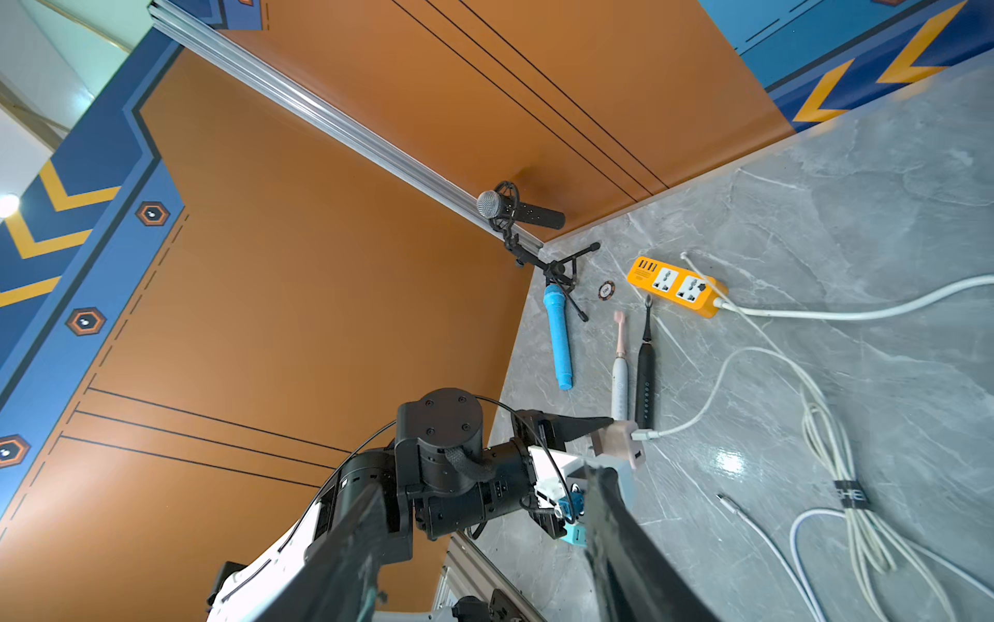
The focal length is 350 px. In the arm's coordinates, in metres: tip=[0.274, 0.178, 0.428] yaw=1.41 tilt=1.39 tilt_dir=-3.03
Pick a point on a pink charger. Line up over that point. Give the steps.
Pink charger: at (619, 438)
Spot straight below the gripper: (949, 621)
Offset right in the image ≈ -0.123 m
Offset up in the image ≈ 0.131 m
Image right, in the arm's axes = (cos(yaw), sin(yaw)) = (cos(1.41), sin(1.41)) = (0.160, 0.987)
Image up, in the arm's axes = (-sin(yaw), cos(yaw)) = (-0.987, 0.160)
Move = offset right × image right + offset up × image up = -0.123 × (0.160, 0.987) + 0.131 × (-0.987, 0.160) = (-0.149, -0.100) m
Target = tip + move = (0.274, 0.178) + (-0.149, -0.100) = (0.125, 0.078) m
Length of the move = √((-0.149)² + (-0.100)²) = 0.179 m
Lined up to begin with (within 0.02 m)? 0.179 ≥ 0.02, so no
